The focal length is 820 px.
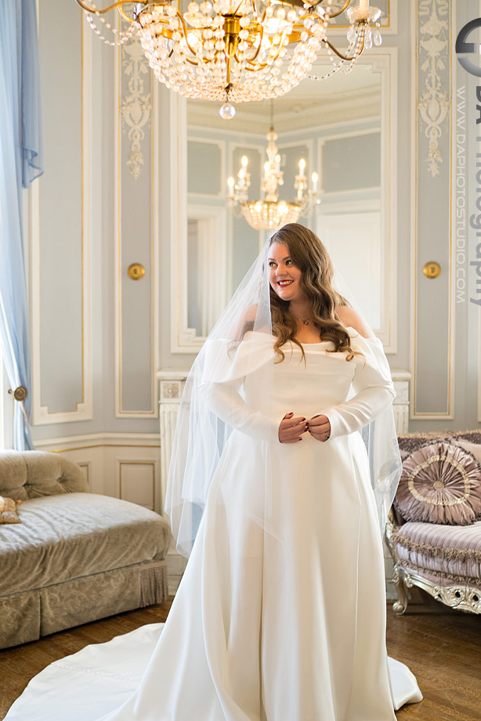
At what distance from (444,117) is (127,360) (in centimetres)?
237

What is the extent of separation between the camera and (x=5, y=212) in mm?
4400

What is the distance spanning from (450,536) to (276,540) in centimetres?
139

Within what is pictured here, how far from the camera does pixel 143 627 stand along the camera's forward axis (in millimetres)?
3736

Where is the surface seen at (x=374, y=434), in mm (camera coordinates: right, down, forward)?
(513, 283, 3164)

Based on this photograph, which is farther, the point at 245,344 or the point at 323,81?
the point at 323,81

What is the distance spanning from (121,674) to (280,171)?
10.0ft

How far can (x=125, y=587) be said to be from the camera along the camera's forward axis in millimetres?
4015

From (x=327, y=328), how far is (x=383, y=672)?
1136 millimetres

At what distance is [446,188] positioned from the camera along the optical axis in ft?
15.8

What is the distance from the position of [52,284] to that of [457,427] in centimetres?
251

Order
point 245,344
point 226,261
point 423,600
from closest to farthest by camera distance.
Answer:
point 245,344 < point 423,600 < point 226,261

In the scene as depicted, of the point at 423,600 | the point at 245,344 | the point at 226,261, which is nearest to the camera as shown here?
the point at 245,344

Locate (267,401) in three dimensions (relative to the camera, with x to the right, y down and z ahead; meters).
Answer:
(0.09, 0.13, 2.67)

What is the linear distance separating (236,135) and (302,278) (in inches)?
97.2

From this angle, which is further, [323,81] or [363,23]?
[323,81]

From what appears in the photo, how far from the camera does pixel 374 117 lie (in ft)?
15.9

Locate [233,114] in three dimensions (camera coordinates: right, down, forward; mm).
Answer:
(-26, -866, 2857)

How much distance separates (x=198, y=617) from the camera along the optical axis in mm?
2717

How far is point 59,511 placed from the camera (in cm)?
407

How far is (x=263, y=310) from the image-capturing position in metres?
2.72

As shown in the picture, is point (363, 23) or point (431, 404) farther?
point (431, 404)

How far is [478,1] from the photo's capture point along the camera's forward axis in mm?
4655
